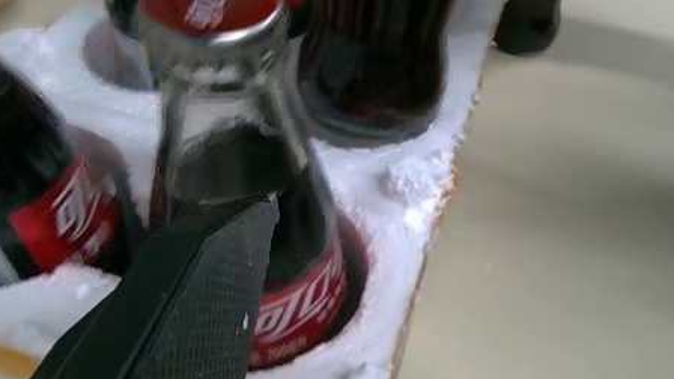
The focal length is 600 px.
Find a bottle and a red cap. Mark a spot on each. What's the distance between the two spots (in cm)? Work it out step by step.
Bottle: at (235, 143), depth ~ 12.9 cm
Red cap: at (197, 0), depth ~ 11.5 cm
Offset across the image ~ 2.7 cm
Depth offset = 12.9 - 11.5 = 1.4 cm
Total distance = sqrt(offset across the image**2 + depth offset**2) = sqrt(2.7**2 + 1.4**2) = 3.0 cm
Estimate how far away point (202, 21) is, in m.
0.111
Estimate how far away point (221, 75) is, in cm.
11.6
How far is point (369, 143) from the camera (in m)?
0.218
